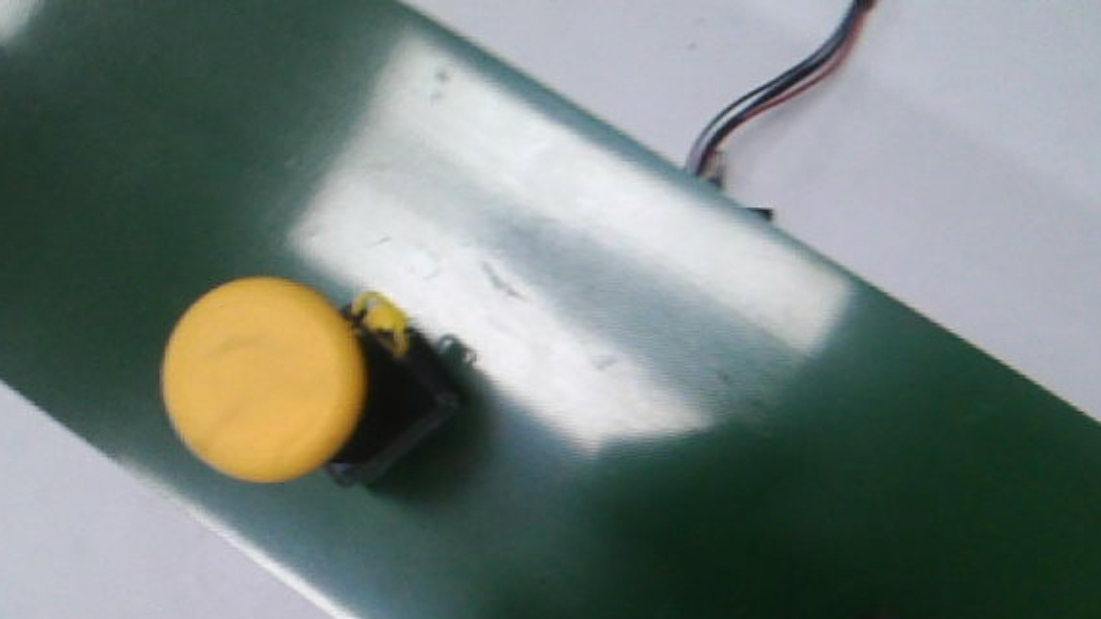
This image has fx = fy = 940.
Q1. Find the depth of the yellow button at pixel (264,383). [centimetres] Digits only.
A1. 17.3

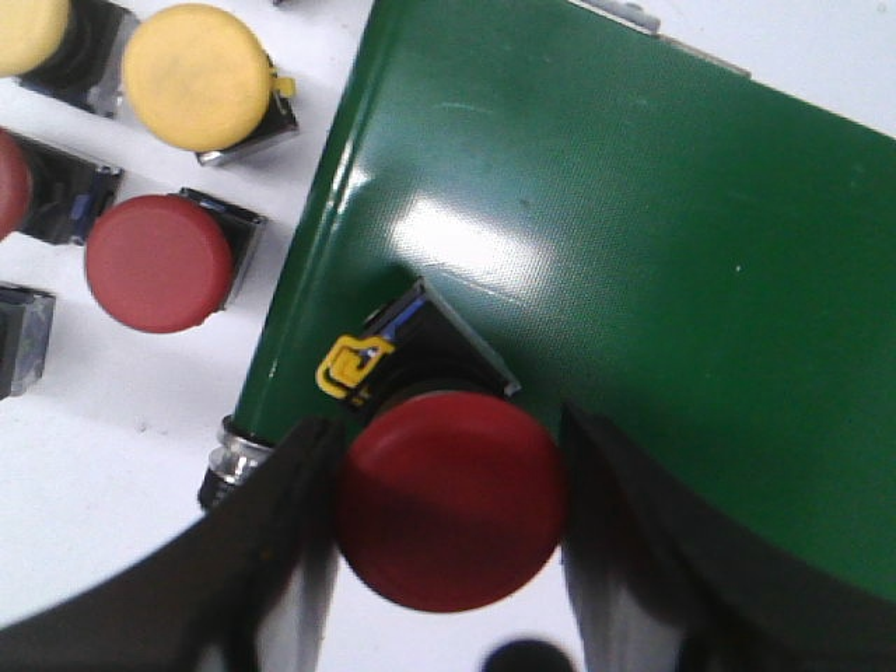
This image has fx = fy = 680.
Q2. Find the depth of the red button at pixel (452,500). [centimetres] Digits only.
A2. 11.0

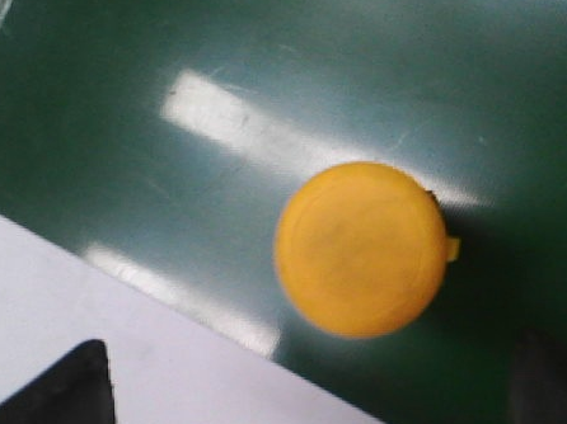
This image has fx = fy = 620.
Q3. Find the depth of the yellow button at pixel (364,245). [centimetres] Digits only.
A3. 12.2

